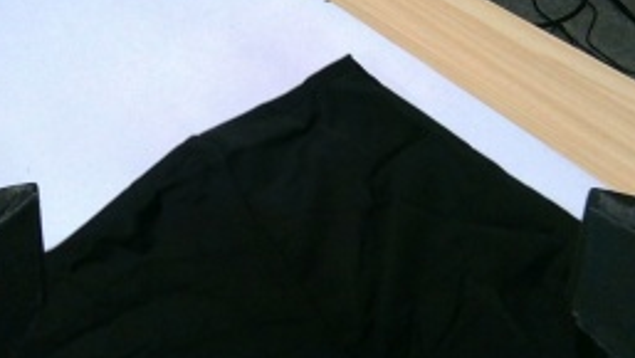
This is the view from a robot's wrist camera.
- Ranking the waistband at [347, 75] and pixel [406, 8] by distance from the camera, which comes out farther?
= pixel [406, 8]
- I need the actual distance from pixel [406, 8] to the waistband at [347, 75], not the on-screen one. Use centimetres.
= 11.0
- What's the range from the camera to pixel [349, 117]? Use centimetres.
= 29.5
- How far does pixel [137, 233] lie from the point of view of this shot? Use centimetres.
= 25.2
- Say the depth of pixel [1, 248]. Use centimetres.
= 7.0
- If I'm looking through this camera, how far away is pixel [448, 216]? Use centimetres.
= 26.5
